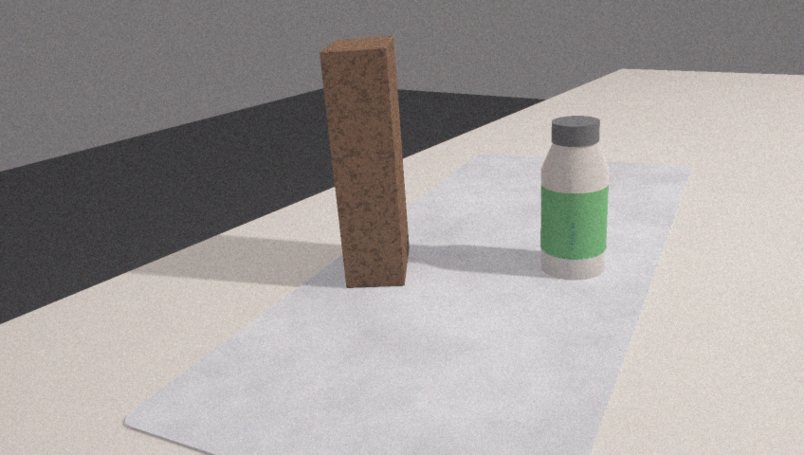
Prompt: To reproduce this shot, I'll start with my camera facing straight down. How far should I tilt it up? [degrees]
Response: 69

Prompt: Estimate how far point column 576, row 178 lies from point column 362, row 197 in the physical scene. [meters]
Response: 0.136

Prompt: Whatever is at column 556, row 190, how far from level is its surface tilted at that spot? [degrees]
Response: 89

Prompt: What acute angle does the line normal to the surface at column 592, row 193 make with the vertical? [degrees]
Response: 89

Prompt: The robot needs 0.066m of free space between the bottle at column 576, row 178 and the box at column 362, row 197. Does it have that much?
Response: yes

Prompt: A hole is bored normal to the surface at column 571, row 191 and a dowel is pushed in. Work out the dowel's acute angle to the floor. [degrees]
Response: 1

